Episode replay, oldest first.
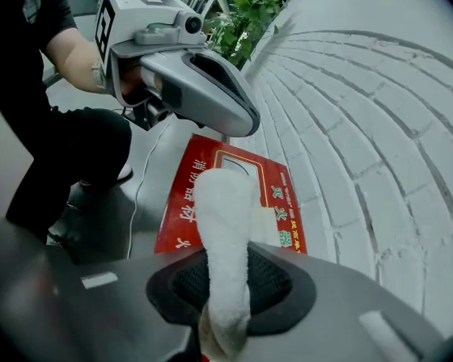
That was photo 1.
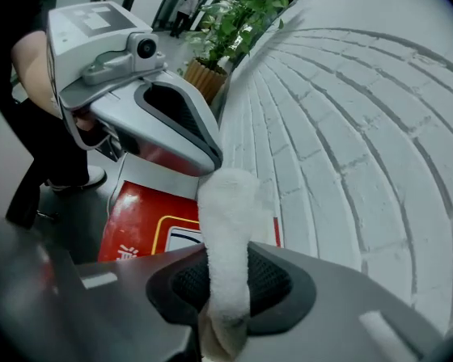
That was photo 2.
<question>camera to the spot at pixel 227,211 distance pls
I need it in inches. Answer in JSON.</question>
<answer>{"value_in": 3.5}</answer>
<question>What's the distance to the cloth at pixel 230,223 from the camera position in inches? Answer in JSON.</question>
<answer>{"value_in": 3.4}</answer>
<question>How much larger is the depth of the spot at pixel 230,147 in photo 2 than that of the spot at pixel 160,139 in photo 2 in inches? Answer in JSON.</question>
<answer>{"value_in": 21.6}</answer>
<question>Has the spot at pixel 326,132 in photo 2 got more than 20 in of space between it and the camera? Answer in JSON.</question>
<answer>{"value": false}</answer>
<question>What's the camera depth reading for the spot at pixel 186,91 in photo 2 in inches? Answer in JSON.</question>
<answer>{"value_in": 3.8}</answer>
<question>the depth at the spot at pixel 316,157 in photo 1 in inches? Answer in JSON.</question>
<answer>{"value_in": 8.9}</answer>
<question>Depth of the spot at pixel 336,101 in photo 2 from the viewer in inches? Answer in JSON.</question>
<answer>{"value_in": 6.5}</answer>
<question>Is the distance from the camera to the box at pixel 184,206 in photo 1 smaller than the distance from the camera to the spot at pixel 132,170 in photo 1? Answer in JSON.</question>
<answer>{"value": true}</answer>
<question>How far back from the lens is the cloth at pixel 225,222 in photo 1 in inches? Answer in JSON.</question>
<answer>{"value_in": 3.4}</answer>
